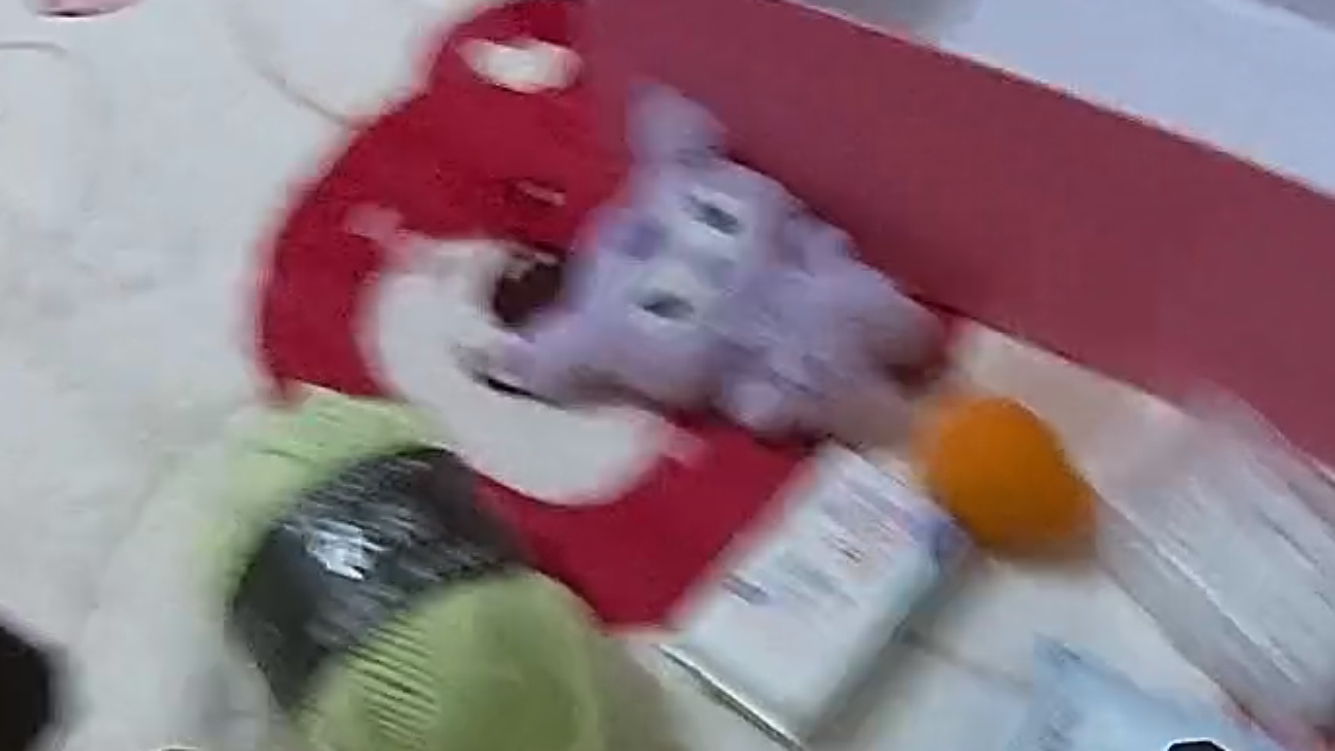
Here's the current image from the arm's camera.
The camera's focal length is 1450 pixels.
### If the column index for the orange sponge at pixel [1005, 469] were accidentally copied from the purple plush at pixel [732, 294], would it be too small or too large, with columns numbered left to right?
too small

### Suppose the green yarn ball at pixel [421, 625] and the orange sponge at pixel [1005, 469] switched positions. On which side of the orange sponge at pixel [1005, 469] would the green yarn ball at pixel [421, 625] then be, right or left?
right

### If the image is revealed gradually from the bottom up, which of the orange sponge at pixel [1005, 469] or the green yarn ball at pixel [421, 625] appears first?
the green yarn ball

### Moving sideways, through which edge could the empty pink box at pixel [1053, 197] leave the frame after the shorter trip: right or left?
right

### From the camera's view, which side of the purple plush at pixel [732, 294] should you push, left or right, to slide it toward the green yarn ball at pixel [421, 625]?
right

